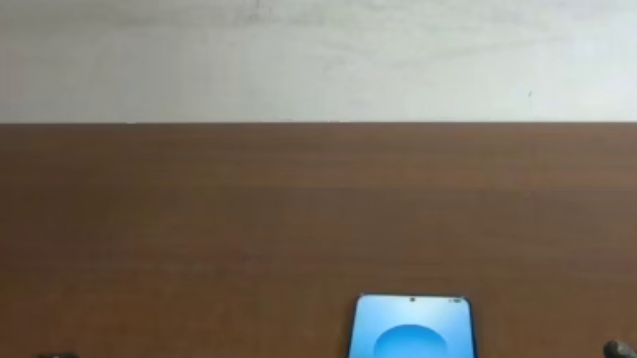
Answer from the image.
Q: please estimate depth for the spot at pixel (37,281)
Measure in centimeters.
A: approximately 41.1 cm
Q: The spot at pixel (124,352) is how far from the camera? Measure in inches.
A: approximately 13.5 in
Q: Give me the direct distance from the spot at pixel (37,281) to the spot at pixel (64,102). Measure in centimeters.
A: approximately 32.0 cm
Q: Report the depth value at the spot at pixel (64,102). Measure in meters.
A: approximately 0.667 m
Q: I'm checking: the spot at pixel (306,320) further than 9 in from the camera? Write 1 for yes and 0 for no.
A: 1
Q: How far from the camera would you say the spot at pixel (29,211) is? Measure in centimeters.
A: approximately 50.3 cm
